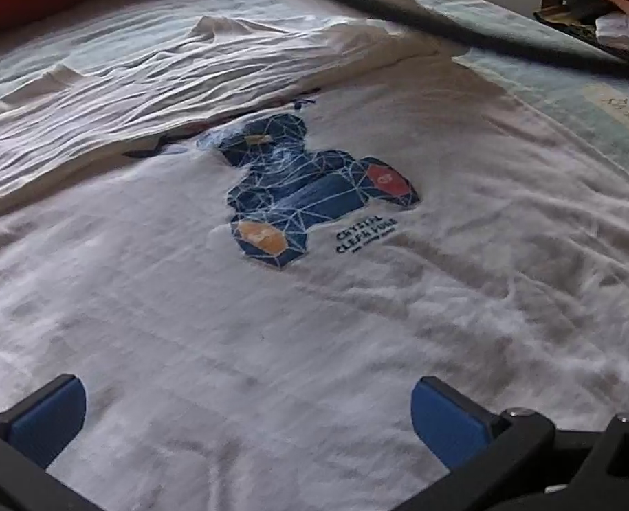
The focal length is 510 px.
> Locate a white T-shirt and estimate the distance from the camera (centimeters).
column 323, row 277, 22 centimeters
